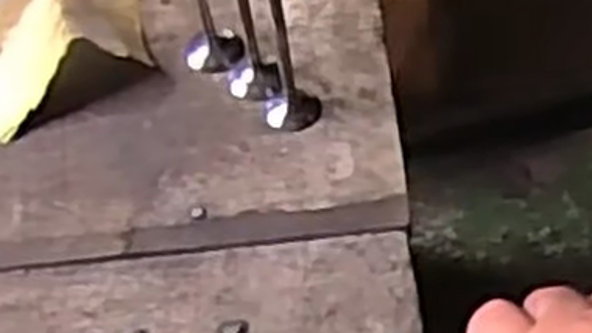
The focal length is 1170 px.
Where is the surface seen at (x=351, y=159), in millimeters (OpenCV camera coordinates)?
(27, -3, 579)

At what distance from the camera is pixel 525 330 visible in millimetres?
427

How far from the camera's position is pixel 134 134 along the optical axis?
1.961ft

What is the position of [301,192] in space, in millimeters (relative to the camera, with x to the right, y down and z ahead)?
(3, 13, 572)

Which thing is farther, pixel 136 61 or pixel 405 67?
pixel 405 67

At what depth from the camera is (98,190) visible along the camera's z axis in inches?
22.80

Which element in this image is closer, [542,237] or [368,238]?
[368,238]

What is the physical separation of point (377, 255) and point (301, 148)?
0.076 m

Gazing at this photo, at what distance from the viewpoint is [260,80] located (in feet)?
1.986

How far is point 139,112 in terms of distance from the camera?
60.4 cm

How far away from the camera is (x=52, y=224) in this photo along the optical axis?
0.568m

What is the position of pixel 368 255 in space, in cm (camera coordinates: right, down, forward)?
(3.4, 4.2, 54.2)

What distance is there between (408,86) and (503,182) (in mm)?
146

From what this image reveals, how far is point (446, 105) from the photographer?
2.858 feet

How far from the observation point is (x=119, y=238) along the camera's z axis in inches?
22.06

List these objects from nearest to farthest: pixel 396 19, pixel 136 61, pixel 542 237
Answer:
pixel 136 61 → pixel 396 19 → pixel 542 237

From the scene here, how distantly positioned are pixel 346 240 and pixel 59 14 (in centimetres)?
19.8

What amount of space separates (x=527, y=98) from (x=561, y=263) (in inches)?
5.23

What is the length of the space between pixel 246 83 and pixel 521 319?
22.9 cm

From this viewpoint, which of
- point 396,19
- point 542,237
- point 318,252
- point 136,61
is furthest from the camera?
point 542,237

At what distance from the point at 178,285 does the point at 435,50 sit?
33.5 centimetres

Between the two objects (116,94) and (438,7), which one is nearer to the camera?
(116,94)

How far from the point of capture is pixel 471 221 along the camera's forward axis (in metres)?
0.901
